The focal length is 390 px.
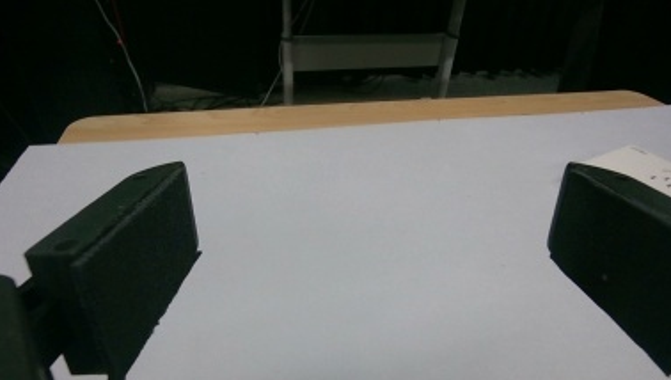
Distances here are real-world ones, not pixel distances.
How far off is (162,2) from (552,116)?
1764 mm

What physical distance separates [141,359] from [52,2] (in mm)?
1319

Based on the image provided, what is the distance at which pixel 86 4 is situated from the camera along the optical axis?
1.185m

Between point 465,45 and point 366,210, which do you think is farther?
point 465,45

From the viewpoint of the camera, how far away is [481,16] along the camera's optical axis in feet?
7.850

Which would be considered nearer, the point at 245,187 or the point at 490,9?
the point at 245,187

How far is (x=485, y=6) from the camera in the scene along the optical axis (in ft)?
7.749

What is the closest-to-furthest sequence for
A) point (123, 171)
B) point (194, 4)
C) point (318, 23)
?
point (123, 171) → point (194, 4) → point (318, 23)

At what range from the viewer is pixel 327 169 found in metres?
0.352

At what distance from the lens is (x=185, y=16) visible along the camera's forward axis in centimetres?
174.5

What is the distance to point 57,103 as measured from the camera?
119.9cm

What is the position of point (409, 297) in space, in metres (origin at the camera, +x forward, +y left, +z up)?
(0.236, -0.046, -0.067)

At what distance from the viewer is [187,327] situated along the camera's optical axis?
0.689 ft

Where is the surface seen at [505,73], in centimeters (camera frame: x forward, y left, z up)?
(263.2, -117.3, 80.3)

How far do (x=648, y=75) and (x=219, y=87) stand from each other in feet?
5.542

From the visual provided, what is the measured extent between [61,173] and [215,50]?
5.466 ft

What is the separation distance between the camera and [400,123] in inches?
17.60

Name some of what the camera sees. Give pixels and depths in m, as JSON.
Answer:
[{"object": "power strip", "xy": [670, 174], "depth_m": 0.335}]
